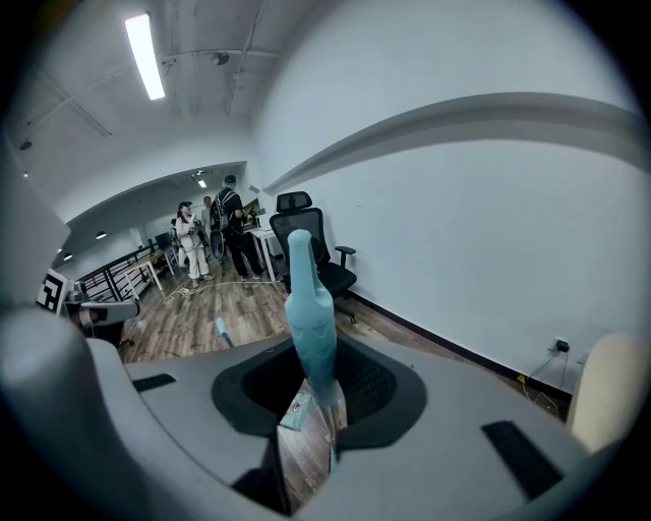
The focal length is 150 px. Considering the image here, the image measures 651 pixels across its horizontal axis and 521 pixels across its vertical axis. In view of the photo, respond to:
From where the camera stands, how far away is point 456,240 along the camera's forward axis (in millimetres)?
689

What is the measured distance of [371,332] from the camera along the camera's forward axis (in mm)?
1212

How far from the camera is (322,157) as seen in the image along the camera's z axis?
4.244 feet

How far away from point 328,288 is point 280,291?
1112 millimetres

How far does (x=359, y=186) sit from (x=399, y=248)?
1.852 ft

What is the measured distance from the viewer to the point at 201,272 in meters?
2.674

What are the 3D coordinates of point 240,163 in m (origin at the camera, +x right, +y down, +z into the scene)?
(-1.665, -1.902, 2.562)

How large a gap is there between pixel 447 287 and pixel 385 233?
563mm

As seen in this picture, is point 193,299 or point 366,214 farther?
point 193,299

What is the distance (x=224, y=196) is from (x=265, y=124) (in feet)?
4.175

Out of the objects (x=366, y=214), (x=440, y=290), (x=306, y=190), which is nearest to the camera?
(x=440, y=290)

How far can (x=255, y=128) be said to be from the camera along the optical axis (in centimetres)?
216.0

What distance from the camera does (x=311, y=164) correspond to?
1.503m

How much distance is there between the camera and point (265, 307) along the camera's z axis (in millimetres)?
1742

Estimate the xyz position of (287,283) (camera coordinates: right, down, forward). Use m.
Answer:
(-0.298, 0.202, 1.219)

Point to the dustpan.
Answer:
[296,413]

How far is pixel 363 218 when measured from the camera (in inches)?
47.70

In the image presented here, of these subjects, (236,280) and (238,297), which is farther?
(236,280)
